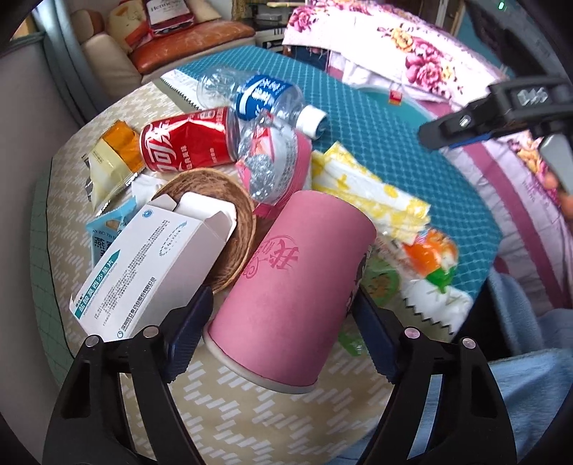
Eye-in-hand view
Of point (363, 236) and point (434, 274), the one farther from the camera is point (434, 274).
In this image, the depth of point (405, 310) is roughly 15 cm.
Along the camera's viewing axis, point (434, 244) is 15 cm out.
